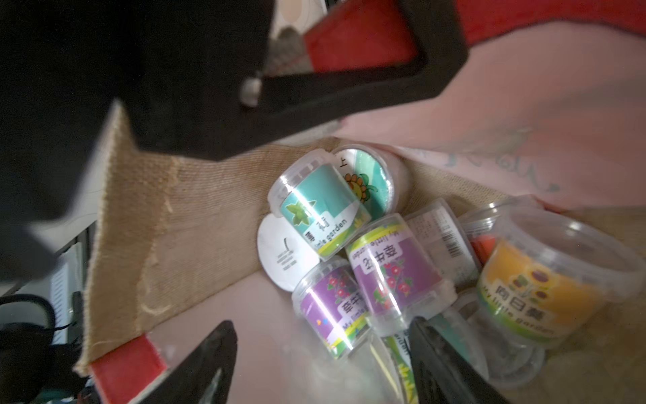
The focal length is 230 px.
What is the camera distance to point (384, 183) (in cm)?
20.0

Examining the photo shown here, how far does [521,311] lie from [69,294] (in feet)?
2.209

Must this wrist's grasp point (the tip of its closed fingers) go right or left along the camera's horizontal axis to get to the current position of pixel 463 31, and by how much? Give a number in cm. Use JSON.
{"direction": "right", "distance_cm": 3.7}

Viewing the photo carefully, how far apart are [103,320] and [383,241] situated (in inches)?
7.06

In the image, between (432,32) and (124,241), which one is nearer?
(432,32)

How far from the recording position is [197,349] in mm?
75

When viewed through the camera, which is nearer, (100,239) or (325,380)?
(100,239)

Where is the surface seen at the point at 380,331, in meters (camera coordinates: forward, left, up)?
(0.154, -0.040, -0.083)

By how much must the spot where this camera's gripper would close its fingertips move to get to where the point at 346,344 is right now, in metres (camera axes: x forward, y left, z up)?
(0.090, -0.020, -0.060)

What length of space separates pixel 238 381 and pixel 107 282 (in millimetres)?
106

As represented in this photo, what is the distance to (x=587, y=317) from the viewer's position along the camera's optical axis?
0.131 metres

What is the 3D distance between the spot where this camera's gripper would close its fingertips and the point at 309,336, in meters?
0.136

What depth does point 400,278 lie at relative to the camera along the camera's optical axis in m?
0.152

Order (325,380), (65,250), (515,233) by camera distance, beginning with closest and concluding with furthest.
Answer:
(515,233), (325,380), (65,250)

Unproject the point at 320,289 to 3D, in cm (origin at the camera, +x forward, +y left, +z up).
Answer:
(20.0, 0.1, -7.4)

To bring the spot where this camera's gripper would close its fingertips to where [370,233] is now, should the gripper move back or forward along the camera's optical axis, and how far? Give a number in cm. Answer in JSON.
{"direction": "forward", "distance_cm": 7.2}

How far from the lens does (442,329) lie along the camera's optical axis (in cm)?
16.3

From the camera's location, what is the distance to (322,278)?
0.202 meters

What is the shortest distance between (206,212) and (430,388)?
0.528ft

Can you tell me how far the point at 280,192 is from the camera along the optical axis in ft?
0.553

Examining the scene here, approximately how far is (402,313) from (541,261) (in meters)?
0.083

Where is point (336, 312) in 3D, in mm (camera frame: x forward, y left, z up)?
(191, -13, -88)

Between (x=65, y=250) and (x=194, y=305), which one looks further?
(x=65, y=250)

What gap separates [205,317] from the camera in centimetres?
18.6

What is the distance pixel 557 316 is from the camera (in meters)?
0.131

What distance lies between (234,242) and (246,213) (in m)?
0.029

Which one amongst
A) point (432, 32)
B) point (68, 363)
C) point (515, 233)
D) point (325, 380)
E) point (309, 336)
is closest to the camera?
point (432, 32)
